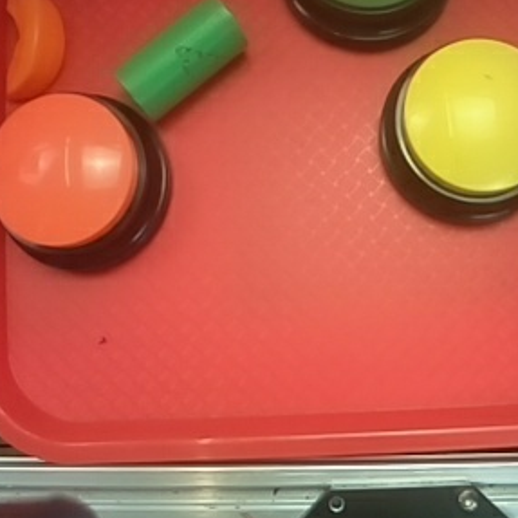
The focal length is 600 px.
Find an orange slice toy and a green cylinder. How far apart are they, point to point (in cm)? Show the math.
Orange slice toy: pixel (31, 38), depth ≈ 28.6 cm
Green cylinder: pixel (181, 56), depth ≈ 27.5 cm
Difference across the image ≈ 8.2 cm
Depth difference = 28.6 - 27.5 = 1.1 cm
Total distance = sqrt(difference across the image^2 + depth difference^2) = sqrt(8.2^2 + 1.1^2) = 8.3 cm
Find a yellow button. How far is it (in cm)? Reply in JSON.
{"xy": [477, 125], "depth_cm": 26.7}
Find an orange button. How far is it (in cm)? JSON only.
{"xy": [73, 172], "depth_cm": 26.3}
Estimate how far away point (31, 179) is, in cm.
26.3
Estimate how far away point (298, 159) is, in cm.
29.9
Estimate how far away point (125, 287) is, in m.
0.29
